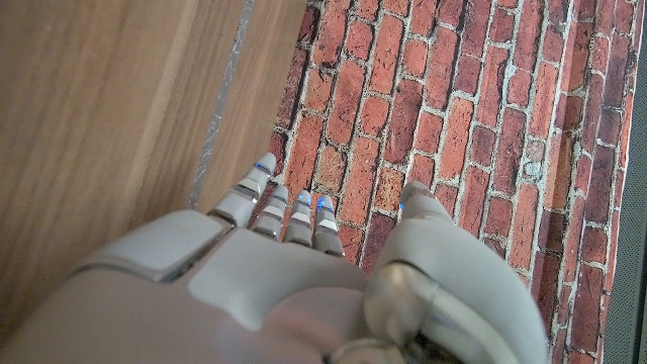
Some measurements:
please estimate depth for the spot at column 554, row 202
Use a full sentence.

From where the picture was taken, the spot at column 554, row 202 is about 550 millimeters away.

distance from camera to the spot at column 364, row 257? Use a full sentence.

The camera sees the spot at column 364, row 257 at a depth of 497 millimeters.

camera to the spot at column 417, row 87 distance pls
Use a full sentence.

From where the picture was taken, the spot at column 417, row 87 is about 530 millimeters away.

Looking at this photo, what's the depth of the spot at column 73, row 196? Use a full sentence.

The camera depth at the spot at column 73, row 196 is 103 millimeters.

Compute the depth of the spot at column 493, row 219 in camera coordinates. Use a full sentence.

From the lens, the spot at column 493, row 219 is about 531 millimeters away.

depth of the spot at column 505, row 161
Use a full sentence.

The estimated depth of the spot at column 505, row 161 from the camera is 542 millimeters.

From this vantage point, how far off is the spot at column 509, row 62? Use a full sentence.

From where the picture was taken, the spot at column 509, row 62 is about 556 millimeters away.

